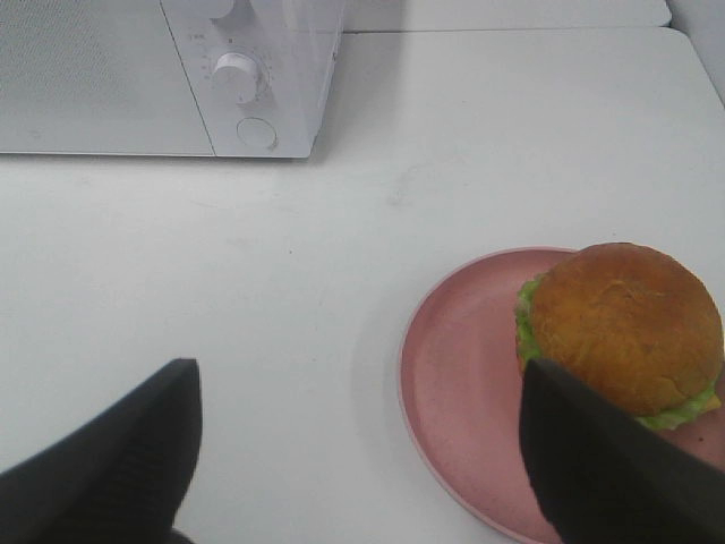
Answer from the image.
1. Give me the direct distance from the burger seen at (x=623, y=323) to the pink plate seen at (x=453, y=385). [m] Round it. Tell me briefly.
My estimate is 0.13 m.
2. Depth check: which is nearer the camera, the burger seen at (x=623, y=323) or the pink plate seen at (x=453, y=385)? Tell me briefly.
The burger, I think.
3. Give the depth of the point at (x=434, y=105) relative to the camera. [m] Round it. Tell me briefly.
Its depth is about 0.59 m.
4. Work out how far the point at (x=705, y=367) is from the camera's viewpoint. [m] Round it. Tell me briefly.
Close to 0.29 m.
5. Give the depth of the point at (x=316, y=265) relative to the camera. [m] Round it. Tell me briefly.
Somewhere near 0.47 m.
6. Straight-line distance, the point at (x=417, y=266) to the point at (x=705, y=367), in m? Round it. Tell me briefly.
About 0.22 m apart.
